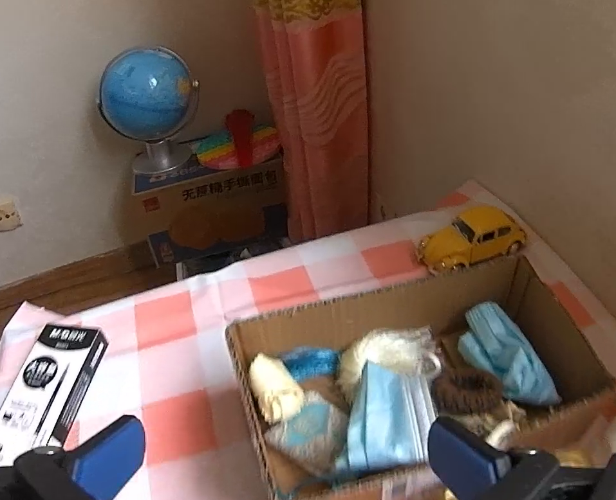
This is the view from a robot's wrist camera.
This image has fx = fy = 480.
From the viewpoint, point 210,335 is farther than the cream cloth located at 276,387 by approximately four inches.
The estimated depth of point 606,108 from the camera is thirteen inches.
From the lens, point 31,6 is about thirty-four inches away.
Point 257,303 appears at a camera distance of seventeen inches.
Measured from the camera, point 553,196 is seventeen inches away.
